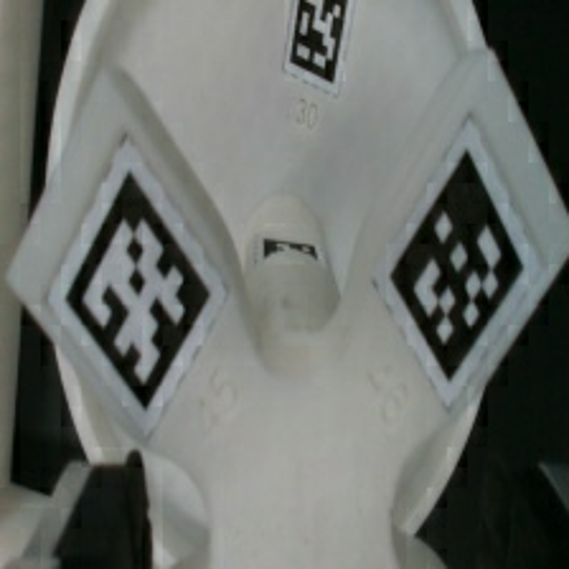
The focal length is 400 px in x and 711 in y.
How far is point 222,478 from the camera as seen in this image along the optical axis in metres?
0.087

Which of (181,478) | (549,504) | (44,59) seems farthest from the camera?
(181,478)

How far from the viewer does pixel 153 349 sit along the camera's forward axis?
8.1 centimetres

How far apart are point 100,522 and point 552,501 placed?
0.079 metres

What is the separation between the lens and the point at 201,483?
0.087 metres

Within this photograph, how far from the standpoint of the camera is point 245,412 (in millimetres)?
84

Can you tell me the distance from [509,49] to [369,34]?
0.213ft

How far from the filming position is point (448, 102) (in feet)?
0.254

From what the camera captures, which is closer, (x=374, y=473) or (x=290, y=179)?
(x=374, y=473)

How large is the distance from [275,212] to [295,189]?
0.012 m

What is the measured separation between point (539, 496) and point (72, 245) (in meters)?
0.090

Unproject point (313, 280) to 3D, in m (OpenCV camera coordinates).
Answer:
(0.008, 0.000, 0.120)

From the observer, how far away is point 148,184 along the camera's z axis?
0.076 metres

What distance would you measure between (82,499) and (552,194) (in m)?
0.095

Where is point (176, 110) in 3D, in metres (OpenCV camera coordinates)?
(-0.049, -0.042, 0.176)

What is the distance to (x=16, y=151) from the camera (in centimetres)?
16.0

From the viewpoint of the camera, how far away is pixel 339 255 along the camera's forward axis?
19.2 cm

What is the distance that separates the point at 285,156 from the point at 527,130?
11.5cm

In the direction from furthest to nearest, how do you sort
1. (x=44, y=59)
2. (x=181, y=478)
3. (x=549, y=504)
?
(x=181, y=478) > (x=44, y=59) > (x=549, y=504)

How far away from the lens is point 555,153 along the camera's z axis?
192 mm

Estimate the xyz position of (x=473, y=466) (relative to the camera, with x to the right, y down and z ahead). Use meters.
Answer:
(0.101, 0.057, 0.220)

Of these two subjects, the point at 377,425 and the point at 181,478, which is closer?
the point at 377,425

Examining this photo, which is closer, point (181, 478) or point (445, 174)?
point (445, 174)
